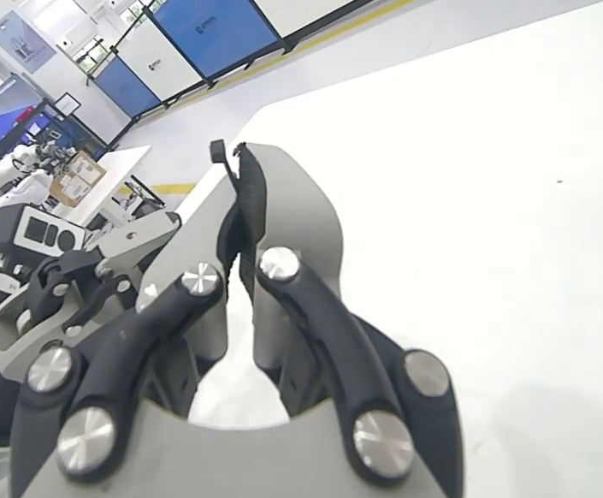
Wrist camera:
How far is pixel x=262, y=63 from where the picture was taken? Roughly is fine.
Answer: 3.0 meters
Determine whether pixel x=47, y=366 is positioned at a distance of less than 0.1 meters from the camera. Answer yes or no.
Answer: yes
So how far is pixel x=158, y=72 from pixel x=210, y=87? Roughly is fine.
Answer: 0.8 meters
Which is closest to the camera between pixel x=137, y=126 and pixel x=210, y=87?
Answer: pixel x=210, y=87
From the camera, how far is pixel x=216, y=94? Roughly is fine.
Answer: 3.3 meters
Under 6 meters from the camera, pixel x=158, y=72? Answer yes or no.
Answer: yes
